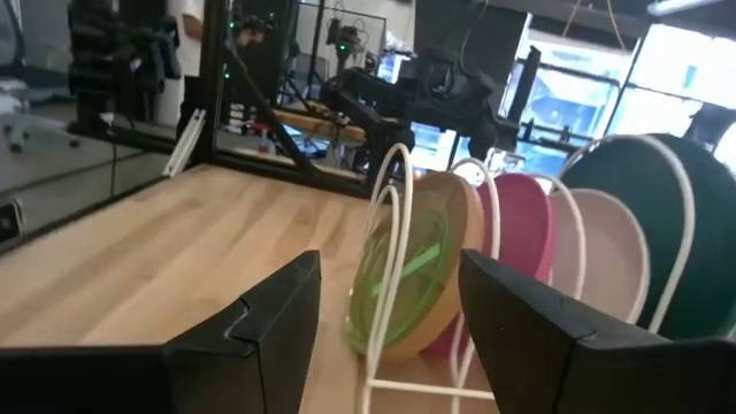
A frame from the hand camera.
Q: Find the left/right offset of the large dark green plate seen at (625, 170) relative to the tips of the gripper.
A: 237mm to the right
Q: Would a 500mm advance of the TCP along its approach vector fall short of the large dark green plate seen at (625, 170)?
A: no
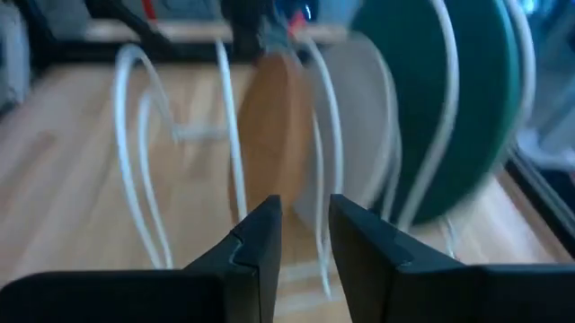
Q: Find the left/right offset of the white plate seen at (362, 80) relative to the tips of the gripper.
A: 57mm to the right
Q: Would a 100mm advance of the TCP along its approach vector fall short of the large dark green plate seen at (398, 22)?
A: yes
